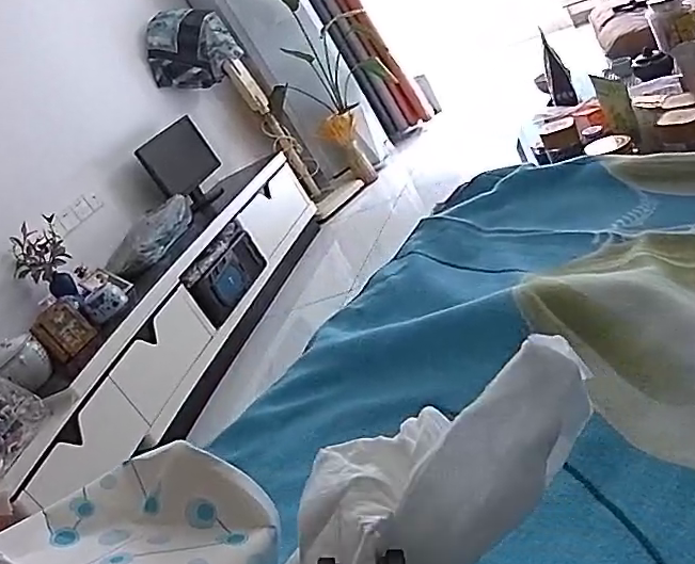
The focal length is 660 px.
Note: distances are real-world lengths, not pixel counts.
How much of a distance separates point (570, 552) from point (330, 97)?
11.324 feet

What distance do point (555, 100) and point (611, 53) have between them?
70.9 cm

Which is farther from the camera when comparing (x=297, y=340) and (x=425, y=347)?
(x=297, y=340)

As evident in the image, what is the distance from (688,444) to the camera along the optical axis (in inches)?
7.34

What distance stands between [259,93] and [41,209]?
55.05 inches

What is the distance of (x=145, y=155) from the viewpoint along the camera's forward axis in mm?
2697

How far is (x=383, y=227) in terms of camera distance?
2765mm

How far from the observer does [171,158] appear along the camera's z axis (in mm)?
2814

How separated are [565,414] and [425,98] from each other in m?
3.990

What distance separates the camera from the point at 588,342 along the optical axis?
0.245 meters

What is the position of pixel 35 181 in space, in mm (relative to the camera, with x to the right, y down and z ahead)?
(-1150, -419, 2249)

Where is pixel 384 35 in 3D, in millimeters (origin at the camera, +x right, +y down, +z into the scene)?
(212, -1473, 3696)

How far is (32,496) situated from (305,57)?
2.606 meters

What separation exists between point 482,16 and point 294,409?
16.324ft

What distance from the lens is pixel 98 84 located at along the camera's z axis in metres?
2.679

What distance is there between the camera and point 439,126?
376.7 centimetres

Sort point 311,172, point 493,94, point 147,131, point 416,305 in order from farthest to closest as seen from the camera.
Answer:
point 493,94
point 311,172
point 147,131
point 416,305

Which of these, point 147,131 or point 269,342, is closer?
point 269,342

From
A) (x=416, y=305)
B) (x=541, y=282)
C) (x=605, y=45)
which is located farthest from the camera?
(x=605, y=45)

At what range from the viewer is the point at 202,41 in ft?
9.986

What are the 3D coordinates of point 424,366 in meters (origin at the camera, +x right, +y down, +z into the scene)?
(0.035, 0.038, 0.293)

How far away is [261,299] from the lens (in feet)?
8.510

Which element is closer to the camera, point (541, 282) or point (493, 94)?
point (541, 282)
